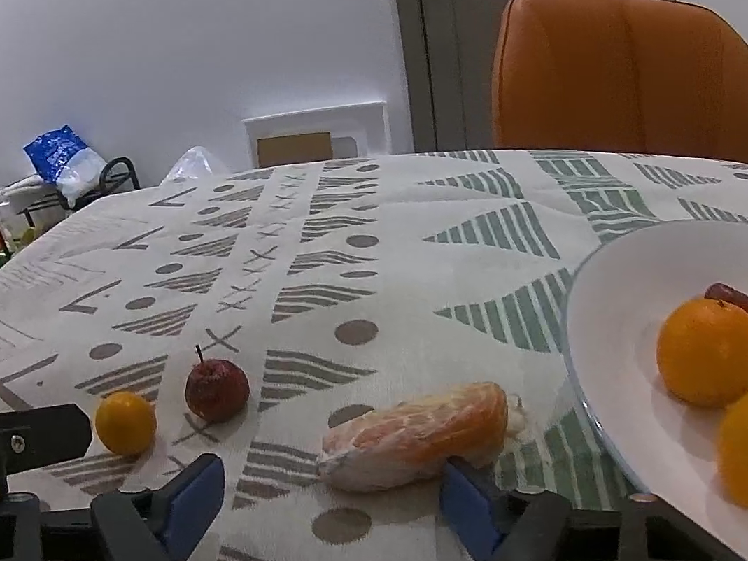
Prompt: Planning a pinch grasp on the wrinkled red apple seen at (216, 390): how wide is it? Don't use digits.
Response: One inch.

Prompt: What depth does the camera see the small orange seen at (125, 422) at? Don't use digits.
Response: Eight inches.

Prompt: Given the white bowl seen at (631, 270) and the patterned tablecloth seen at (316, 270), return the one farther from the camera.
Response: The patterned tablecloth.

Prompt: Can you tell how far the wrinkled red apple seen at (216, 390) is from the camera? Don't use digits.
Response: Eight inches.

